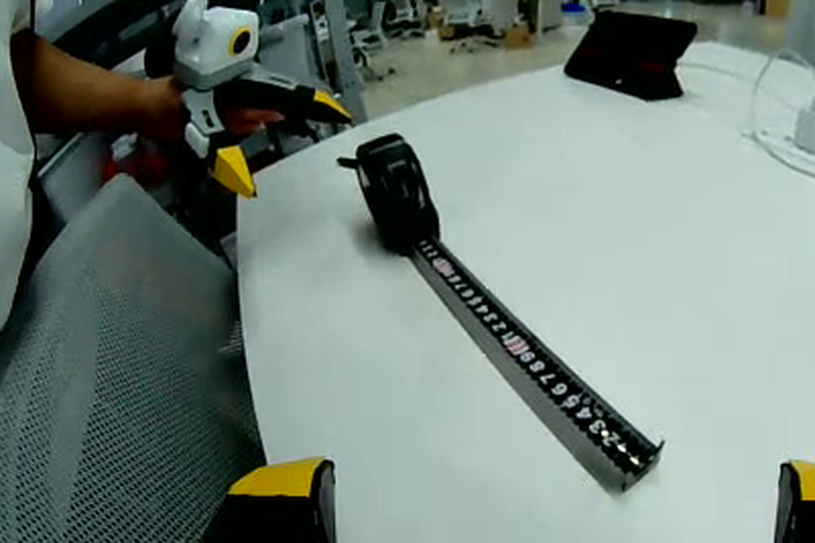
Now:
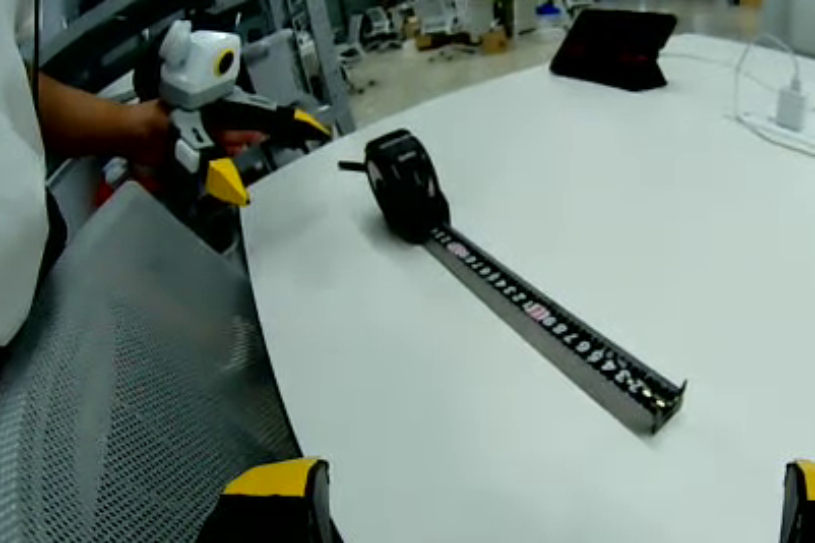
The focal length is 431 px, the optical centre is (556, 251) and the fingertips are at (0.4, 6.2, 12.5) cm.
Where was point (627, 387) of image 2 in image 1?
[600, 440]
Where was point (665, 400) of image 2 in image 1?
[639, 458]
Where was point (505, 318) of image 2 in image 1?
[483, 348]
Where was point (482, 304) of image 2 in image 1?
[462, 329]
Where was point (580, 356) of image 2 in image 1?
[554, 401]
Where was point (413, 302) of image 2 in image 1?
[396, 316]
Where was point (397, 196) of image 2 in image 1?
[384, 206]
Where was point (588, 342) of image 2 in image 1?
[565, 385]
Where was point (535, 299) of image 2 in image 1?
[515, 331]
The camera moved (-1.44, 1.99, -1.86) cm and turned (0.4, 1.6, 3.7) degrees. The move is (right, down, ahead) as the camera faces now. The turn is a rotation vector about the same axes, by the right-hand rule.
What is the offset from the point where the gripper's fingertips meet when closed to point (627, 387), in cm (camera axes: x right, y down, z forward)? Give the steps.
Match in image 1: (600, 440)
Lens distortion: too large to triangulate
Depth by eye ≈ 20.8 cm
Right of the camera ≈ 3.5 cm
Down from the camera ≈ 6.9 cm
Offset = (right, down, depth) - fingertips = (3.5, 6.9, 20.8) - (0.4, 6.2, 12.5) = (3.1, 0.7, 8.3) cm
Between the fingers? no
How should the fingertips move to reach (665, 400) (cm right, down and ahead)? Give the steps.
Match in image 1: (639, 458)
Lens distortion: too large to triangulate
Depth by eye ≈ 19.8 cm
Right of the camera ≈ 5.3 cm
Down from the camera ≈ 7.3 cm
Offset = (right, down, depth) - fingertips = (5.3, 7.3, 19.8) - (0.4, 6.2, 12.5) = (4.9, 1.1, 7.3) cm
Between the fingers? no
